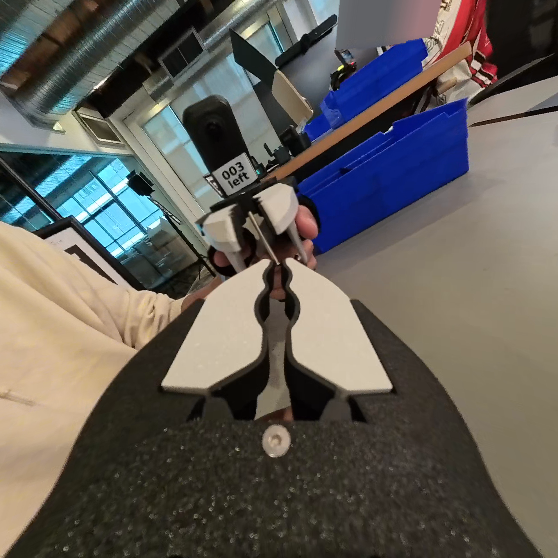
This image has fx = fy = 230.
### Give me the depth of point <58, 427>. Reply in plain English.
Around 222 mm.

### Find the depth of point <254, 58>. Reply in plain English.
1041 mm.

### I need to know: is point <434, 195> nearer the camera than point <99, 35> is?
Yes.

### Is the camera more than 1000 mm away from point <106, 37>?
Yes.

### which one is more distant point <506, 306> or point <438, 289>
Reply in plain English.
Point <438, 289> lies farther out.

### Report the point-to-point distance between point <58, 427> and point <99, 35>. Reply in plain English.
Looks like 3721 mm.

